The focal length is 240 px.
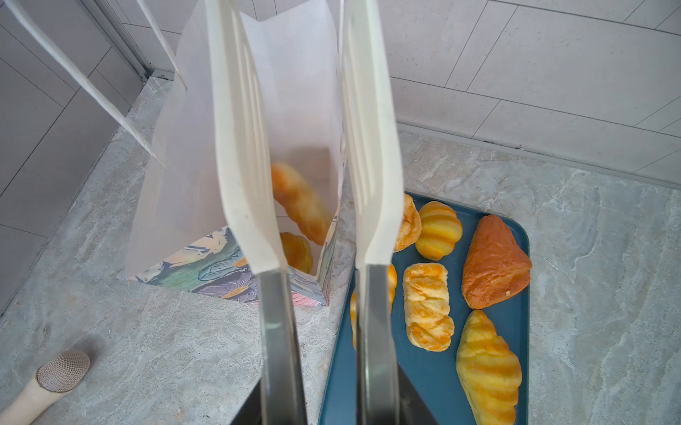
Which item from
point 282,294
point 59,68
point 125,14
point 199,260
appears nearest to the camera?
point 282,294

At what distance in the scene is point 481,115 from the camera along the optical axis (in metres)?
0.446

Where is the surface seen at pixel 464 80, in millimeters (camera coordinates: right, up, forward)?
(229, 232, 398)

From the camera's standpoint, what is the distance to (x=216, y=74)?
6.5 centimetres

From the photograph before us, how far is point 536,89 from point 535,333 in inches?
14.10

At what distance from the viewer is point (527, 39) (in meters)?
0.327

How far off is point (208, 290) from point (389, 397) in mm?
167

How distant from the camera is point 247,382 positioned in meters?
0.344

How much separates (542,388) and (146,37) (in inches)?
35.18

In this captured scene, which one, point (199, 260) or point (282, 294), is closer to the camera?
point (282, 294)

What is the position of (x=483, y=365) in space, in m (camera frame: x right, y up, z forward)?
(0.200, -0.163, 0.305)

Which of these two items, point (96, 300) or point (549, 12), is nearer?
point (549, 12)

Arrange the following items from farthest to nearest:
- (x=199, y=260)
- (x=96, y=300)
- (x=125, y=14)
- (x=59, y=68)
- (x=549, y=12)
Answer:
(x=125, y=14) → (x=59, y=68) → (x=96, y=300) → (x=549, y=12) → (x=199, y=260)

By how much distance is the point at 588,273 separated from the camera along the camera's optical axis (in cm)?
39.1

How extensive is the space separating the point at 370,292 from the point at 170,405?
41.5cm

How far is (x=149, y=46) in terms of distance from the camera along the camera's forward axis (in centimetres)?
49.7

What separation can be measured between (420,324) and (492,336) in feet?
0.314

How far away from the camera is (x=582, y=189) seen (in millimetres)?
436

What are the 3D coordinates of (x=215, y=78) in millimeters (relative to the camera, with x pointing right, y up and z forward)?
(-31, 39, 65)

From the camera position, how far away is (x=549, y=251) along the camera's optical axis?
40.2 centimetres

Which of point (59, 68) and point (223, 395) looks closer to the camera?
point (223, 395)

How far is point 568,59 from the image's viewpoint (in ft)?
1.101

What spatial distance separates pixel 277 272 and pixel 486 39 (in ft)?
1.479
